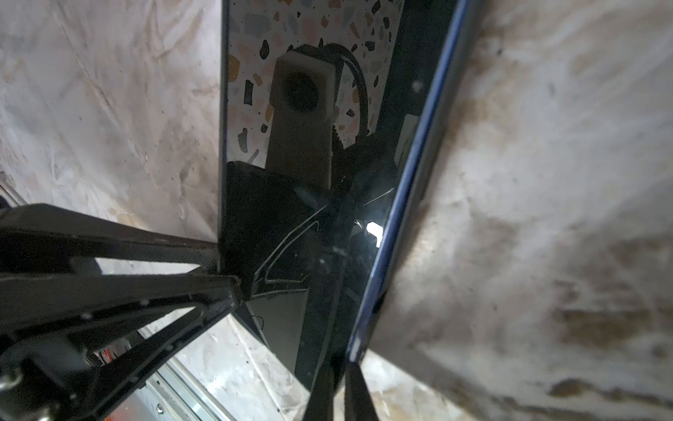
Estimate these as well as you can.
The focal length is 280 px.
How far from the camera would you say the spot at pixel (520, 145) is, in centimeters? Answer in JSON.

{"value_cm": 6.2}

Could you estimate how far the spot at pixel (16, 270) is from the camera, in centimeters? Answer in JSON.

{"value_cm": 10.4}

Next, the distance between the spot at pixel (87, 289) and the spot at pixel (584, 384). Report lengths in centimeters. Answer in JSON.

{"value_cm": 14.6}

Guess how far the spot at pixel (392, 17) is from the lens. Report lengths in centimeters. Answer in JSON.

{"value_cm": 6.8}

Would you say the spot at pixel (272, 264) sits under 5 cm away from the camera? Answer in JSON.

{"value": false}

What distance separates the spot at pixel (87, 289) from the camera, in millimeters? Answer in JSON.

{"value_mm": 90}

